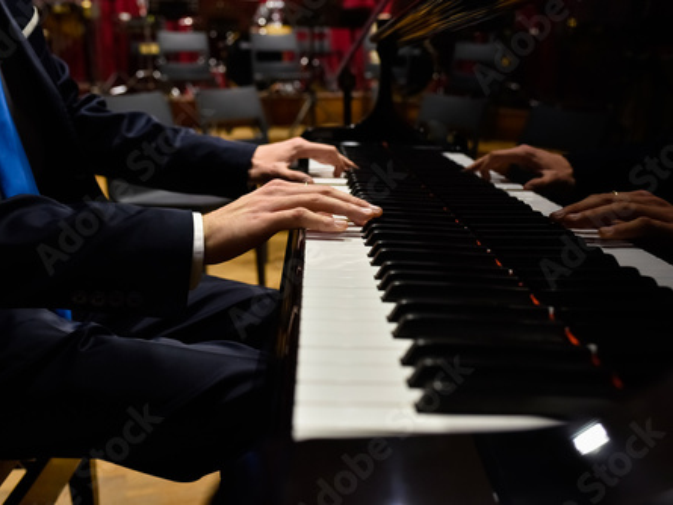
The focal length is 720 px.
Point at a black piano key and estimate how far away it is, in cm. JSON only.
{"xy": [522, 401], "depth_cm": 33.8}
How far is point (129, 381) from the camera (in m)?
0.47
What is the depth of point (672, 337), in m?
0.38
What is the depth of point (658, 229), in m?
0.47
